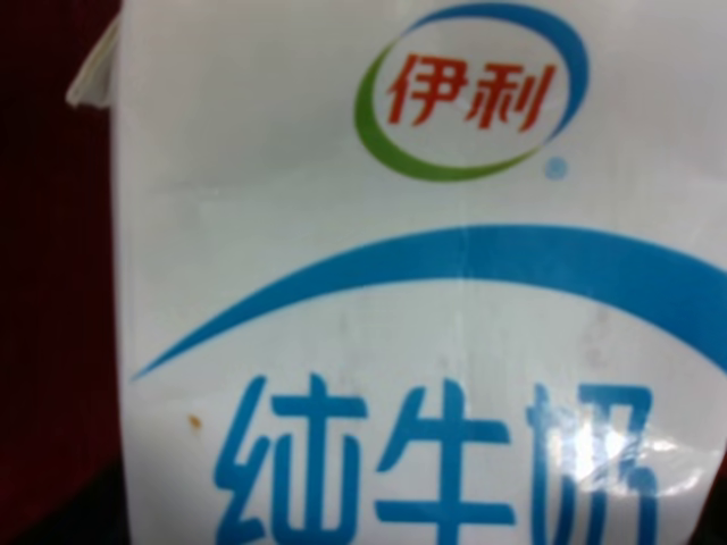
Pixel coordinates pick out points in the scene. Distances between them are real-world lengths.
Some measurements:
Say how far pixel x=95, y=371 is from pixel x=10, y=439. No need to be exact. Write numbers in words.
four centimetres

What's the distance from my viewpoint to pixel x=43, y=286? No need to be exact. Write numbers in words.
twenty-one centimetres

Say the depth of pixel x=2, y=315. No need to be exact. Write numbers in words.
twenty-one centimetres

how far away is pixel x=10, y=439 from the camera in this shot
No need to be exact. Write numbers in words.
twenty-two centimetres

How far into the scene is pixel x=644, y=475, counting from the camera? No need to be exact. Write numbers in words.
eight centimetres

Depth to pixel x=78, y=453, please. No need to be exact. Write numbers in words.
twenty-two centimetres

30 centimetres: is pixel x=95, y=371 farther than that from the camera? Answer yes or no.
no

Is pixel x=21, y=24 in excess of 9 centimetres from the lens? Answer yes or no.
yes

